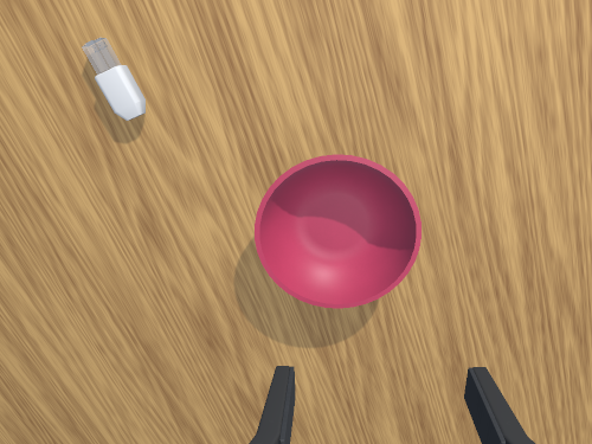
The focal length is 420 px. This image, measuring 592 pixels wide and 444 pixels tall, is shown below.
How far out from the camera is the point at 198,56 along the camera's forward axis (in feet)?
0.766

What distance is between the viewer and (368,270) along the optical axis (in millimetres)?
258

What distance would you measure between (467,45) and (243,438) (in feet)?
1.046

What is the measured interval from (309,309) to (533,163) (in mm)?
167

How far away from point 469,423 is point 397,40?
0.279 m

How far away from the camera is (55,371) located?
0.322 m

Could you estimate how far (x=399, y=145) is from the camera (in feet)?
0.792

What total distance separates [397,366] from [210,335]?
0.446 ft

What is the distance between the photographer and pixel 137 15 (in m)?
0.229

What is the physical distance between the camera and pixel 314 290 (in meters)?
0.257

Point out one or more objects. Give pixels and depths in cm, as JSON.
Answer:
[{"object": "bowl", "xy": [338, 231], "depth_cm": 25.9}, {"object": "plug", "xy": [115, 79], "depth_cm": 23.0}]

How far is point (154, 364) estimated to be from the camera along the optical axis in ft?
1.028

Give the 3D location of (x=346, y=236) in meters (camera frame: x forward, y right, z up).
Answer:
(0.260, 0.032, -0.009)

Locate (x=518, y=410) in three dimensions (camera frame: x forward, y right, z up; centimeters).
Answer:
(30.5, 16.9, -14.3)

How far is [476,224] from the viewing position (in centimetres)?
25.5
